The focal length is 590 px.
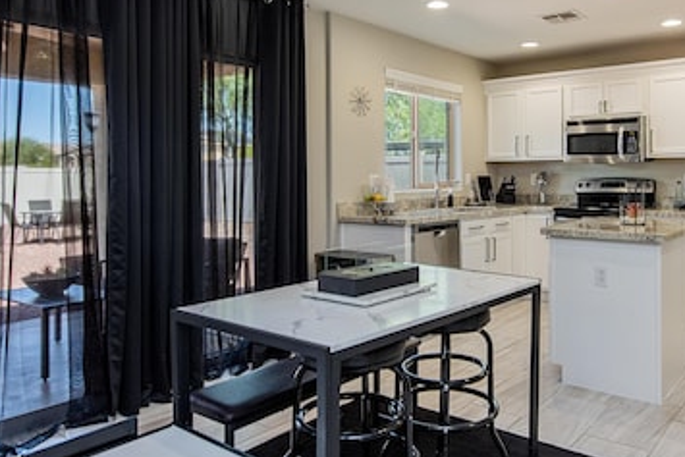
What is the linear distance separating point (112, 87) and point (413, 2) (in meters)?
2.18

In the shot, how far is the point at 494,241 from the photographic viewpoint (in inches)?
211

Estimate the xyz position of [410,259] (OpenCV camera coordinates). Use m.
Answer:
(0.53, 0.23, 4.52)

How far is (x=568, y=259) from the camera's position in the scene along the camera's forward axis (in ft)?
11.2

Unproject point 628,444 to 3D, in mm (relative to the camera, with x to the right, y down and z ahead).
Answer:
(1346, 1010, 2728)

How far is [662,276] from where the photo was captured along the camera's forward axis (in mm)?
3064

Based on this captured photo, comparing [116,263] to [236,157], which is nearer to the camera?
[116,263]

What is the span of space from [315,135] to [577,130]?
2.75 m

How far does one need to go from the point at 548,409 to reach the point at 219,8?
312 cm

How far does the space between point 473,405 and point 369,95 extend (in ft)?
8.93

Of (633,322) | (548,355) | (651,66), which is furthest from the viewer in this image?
(651,66)

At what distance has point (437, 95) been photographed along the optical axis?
572cm

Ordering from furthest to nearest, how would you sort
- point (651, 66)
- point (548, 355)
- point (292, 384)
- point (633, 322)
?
point (651, 66) > point (548, 355) > point (633, 322) > point (292, 384)

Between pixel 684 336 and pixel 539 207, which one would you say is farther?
pixel 539 207

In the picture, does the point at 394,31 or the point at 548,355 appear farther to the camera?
the point at 394,31

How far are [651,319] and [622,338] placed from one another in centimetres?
21

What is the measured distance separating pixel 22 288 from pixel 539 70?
523cm

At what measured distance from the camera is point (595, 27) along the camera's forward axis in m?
4.73

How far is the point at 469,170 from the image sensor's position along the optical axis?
6.24 meters

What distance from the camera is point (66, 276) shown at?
126 inches

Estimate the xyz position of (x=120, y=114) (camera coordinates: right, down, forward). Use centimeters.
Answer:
(-114, -61, 323)

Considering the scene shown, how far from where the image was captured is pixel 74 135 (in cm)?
315

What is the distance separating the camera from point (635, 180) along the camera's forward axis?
18.3 feet
